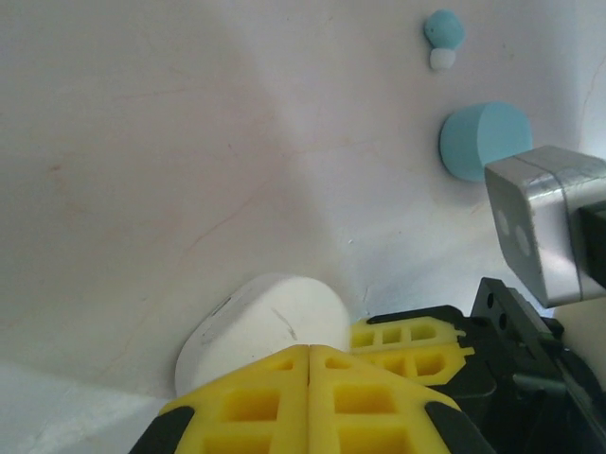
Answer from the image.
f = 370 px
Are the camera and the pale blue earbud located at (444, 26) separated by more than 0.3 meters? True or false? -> False.
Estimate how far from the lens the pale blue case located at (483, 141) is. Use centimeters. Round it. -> 18 centimeters, roughly.
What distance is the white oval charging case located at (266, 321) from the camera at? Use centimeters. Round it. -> Maybe 11 centimeters.
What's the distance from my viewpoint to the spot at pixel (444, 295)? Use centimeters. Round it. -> I'd estimate 21 centimeters.
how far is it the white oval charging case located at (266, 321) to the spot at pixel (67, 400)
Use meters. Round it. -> Looks like 0.06 meters.
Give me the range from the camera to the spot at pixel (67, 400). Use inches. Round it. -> Around 4 inches.
